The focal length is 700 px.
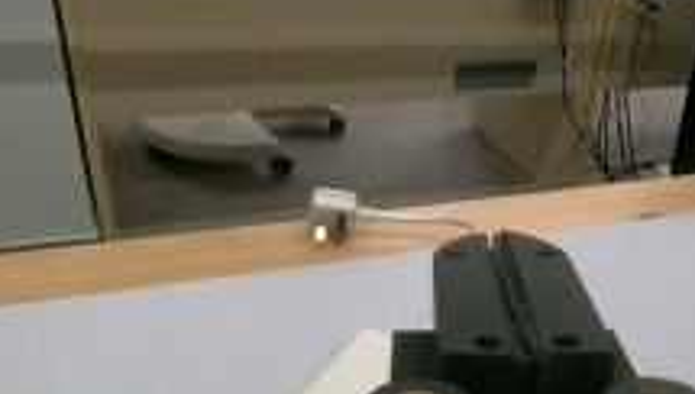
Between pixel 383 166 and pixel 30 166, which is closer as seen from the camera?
pixel 30 166

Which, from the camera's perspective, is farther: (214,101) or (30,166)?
(214,101)

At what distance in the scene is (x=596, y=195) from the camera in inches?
24.43

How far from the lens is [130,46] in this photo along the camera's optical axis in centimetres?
140.8

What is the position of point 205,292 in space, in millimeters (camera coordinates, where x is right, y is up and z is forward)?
(-88, -60, 448)

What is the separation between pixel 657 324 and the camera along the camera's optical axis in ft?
1.403

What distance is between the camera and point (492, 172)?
198.1 centimetres

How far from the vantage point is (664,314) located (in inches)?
17.20

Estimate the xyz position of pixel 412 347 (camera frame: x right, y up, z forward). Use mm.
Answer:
(8, -20, 90)

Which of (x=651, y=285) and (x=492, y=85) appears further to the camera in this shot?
(x=492, y=85)

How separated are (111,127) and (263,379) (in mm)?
1882

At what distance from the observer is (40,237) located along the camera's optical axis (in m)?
1.480

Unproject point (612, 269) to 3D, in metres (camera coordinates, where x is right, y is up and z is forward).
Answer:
(0.191, -0.052, 0.485)

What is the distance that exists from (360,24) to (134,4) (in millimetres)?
439

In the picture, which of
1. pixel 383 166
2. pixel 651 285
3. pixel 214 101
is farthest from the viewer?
pixel 383 166

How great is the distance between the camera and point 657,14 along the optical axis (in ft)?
5.343

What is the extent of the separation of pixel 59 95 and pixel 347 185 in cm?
74.8

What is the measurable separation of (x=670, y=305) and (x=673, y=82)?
1.502 meters

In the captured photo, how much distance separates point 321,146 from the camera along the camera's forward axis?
2.076 metres

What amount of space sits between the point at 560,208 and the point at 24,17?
3.512 feet

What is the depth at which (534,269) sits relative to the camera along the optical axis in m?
0.095

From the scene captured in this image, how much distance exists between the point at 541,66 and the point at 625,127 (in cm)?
31.4

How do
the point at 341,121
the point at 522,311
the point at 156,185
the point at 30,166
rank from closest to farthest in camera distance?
the point at 522,311 < the point at 30,166 < the point at 156,185 < the point at 341,121
